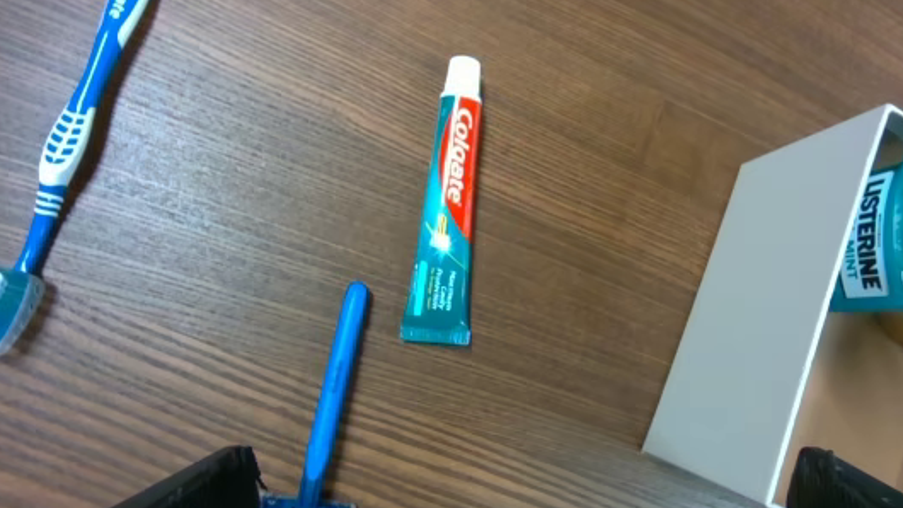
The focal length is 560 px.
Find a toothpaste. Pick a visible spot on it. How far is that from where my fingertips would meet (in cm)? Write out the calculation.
Where the fingertips would meet: pixel (521, 475), depth ~ 9.5 cm
Toothpaste: pixel (437, 305), depth ~ 27.0 cm
Forward = object depth - fingertip depth = 27.0 - 9.5 = 17.5 cm
Right of the fingertips ~ -4.3 cm
Down from the fingertips ~ -2.1 cm
Total distance = sqrt(forward**2 + right**2 + down**2) = sqrt(17.5**2 + (-4.3)**2 + (-2.1)**2) = 18.1 cm
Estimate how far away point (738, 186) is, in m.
0.333
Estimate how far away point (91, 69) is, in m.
0.239
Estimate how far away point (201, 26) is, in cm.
26.1
